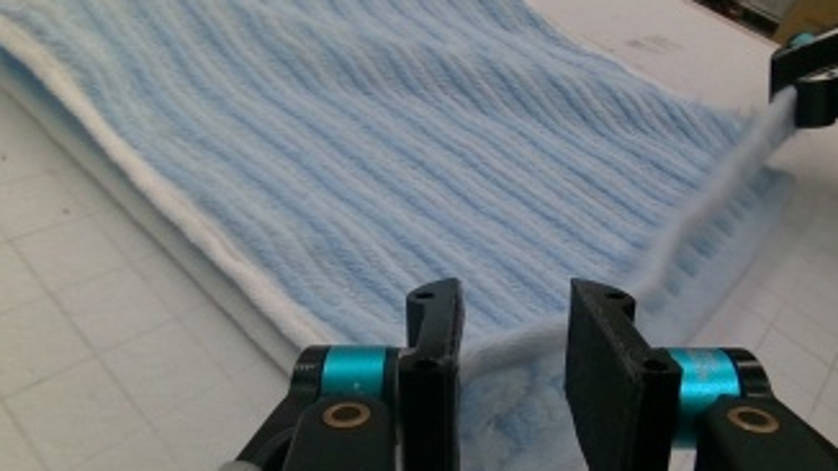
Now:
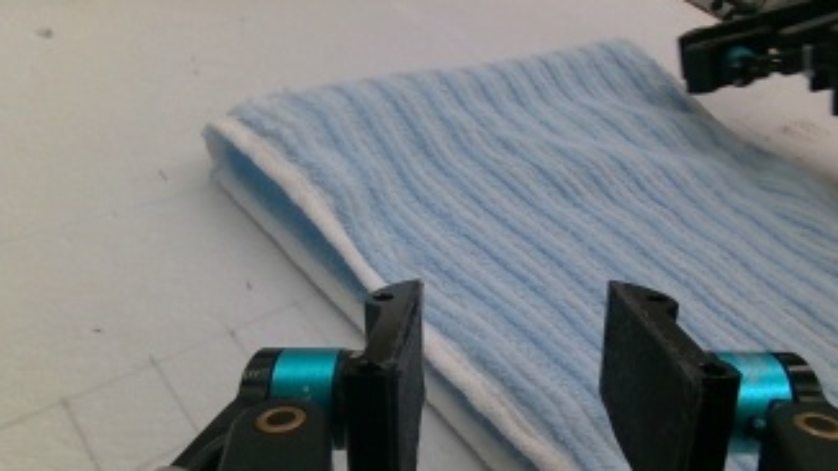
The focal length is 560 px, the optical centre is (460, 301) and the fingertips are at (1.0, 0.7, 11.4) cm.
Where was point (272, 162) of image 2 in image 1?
[18, 42]
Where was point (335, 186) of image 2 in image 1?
[83, 62]
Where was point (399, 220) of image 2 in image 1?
[166, 99]
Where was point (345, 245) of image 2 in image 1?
[91, 116]
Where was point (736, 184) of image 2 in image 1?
[575, 89]
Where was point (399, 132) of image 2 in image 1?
[181, 22]
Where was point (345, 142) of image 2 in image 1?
[110, 26]
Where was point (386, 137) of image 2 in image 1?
[165, 26]
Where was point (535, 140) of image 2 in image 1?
[343, 26]
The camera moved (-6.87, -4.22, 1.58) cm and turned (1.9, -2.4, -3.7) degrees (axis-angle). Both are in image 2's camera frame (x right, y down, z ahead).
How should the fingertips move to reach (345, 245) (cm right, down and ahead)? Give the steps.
Same point in image 1: (91, 116)
Lens distortion: small
Without the rotation = (91, 116) rotated by (-1.9, 2.4, 3.7) degrees = (139, 119)
Shift in x = 139 − 345 = -206 px
Pixels from centre = 139 − 460 = -321 px
Depth = (focal length × move right − pixels from centre × move ahead) ÷ shift = (560 × (-6.87) − (-321) × 1.58) ÷ (-206) = (-3847.2 − (-507.18)) ÷ (-206) = -3340.02 ÷ (-206) = 16.2 cm
Right of the camera = (x − centre x) × depth ÷ focal length = (345 − 460) × 16.2 ÷ 560 = -3.3 cm
Down from the camera = (y − centre y) × depth ÷ focal length = (245 − 301) × 16.2 ÷ 560 = -1.6 cm
Offset = (right, down, depth) − fingertips = (-3.3, -1.6, 16.2) − (1.0, 0.7, 11.4) = (-4.3, -2.3, 4.8) cm
Would the fingertips close on that exact spot? no
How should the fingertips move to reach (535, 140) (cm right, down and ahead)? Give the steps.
Same point in image 1: (343, 26)
Lens distortion: small
Without the rotation = (343, 26) rotated by (-1.9, 2.4, 3.7) degrees = (386, 44)
Shift in x = 386 − 535 = -149 px
Pixels from centre = 386 − 460 = -74 px
Depth = (focal length × move right − pixels from centre × move ahead) ÷ shift = (560 × (-6.87) − (-74) × 1.58) ÷ (-149) = (-3847.2 − (-116.92)) ÷ (-149) = -3730.28 ÷ (-149) = 25.0 cm
Right of the camera = (x − centre x) × depth ÷ focal length = (535 − 460) × 25.0 ÷ 560 = 3.3 cm
Down from the camera = (y − centre y) × depth ÷ focal length = (140 − 301) × 25.0 ÷ 560 = -7.2 cm
Offset = (right, down, depth) − fingertips = (3.3, -7.2, 25.0) − (1.0, 0.7, 11.4) = (2.3, -7.9, 13.6) cm
Would the fingertips close on that exact spot? no
